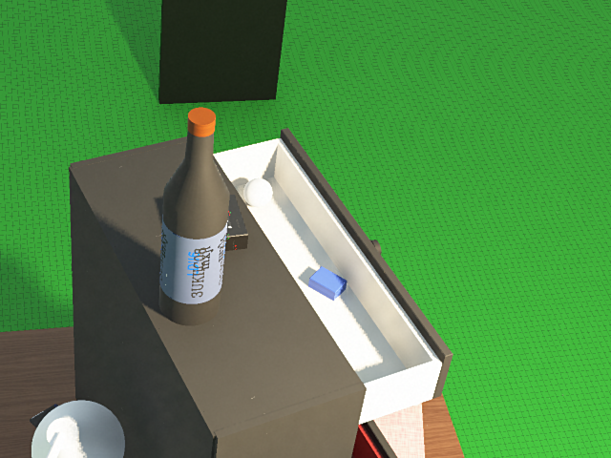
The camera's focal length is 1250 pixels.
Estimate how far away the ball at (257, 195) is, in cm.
178.6
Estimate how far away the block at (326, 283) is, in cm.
176.5
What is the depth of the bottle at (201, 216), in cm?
144.2
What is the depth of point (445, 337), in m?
3.34
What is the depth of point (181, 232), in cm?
143.4
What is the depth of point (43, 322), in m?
3.23
